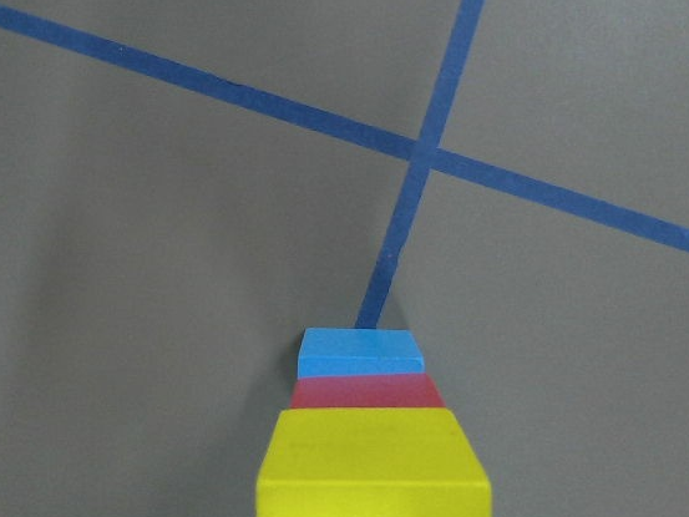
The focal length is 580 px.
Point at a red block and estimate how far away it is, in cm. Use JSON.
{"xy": [414, 390], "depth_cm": 20.3}
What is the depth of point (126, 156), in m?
0.27
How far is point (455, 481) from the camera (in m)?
0.14
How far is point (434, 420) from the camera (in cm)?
16.8
